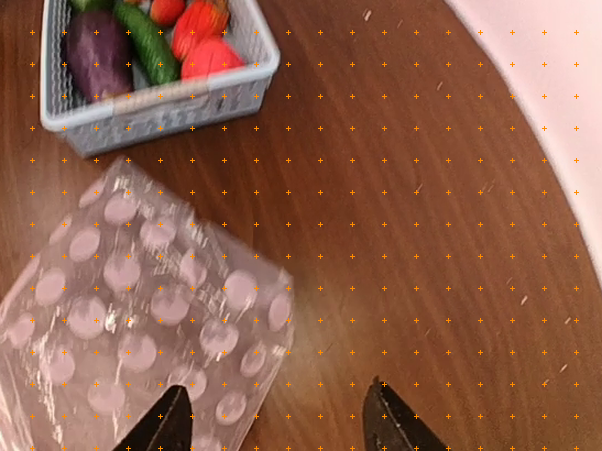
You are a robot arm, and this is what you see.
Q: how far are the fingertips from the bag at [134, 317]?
Around 167 mm.

